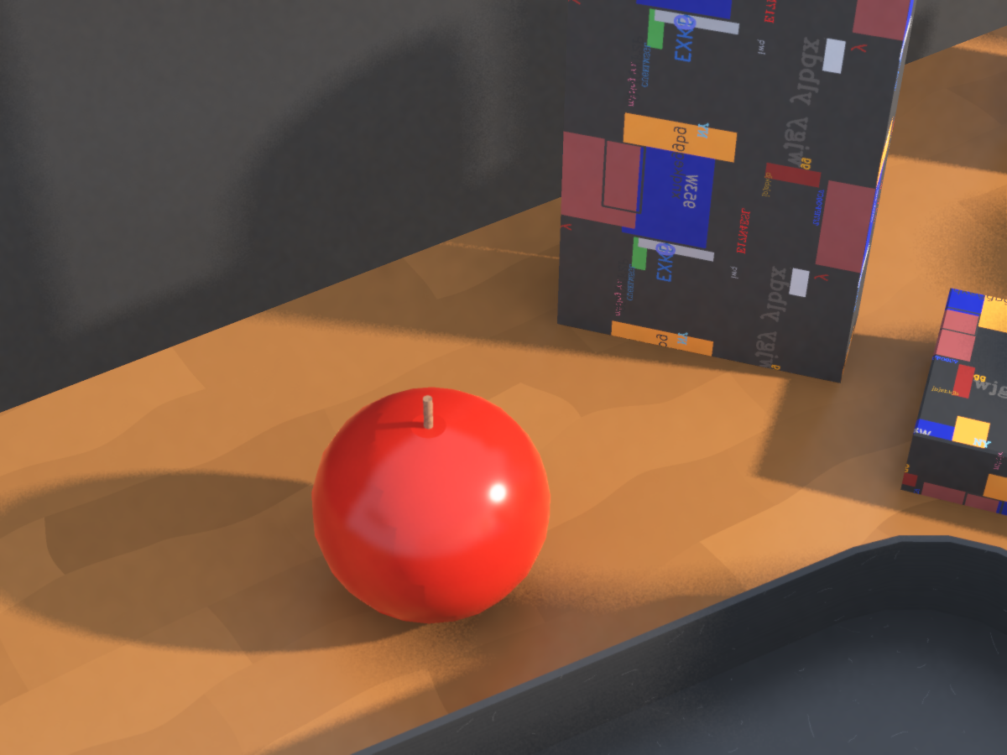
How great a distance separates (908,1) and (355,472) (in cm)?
20.0

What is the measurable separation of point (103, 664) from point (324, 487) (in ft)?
0.271

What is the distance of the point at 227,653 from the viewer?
0.504 metres

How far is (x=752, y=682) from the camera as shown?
0.494 m

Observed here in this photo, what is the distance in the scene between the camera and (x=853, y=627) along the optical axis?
1.668ft

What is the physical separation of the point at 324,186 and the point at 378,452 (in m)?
0.359

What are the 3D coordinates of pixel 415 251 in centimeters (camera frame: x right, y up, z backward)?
(-4.3, 6.2, -87.6)

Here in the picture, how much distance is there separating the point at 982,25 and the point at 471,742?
698 millimetres

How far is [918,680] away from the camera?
1.623 ft

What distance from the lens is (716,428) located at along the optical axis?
1.879 ft

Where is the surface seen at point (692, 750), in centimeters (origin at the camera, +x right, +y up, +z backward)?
(5.1, -10.0, -47.7)

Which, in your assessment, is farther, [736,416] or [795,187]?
[736,416]

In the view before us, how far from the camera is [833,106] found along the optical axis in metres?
0.519

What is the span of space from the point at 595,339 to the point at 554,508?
80 mm

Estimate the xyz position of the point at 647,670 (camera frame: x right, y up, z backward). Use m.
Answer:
(0.039, -0.079, -0.477)

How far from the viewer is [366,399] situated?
0.582 metres

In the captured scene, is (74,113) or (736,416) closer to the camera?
(736,416)

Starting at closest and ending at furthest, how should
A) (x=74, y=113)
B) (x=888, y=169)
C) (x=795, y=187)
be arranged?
1. (x=795, y=187)
2. (x=888, y=169)
3. (x=74, y=113)

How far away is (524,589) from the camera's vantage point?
522 mm

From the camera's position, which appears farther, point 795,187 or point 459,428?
point 795,187

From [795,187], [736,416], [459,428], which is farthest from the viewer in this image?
[736,416]

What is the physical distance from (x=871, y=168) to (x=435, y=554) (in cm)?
17.8

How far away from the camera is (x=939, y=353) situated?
0.561 meters
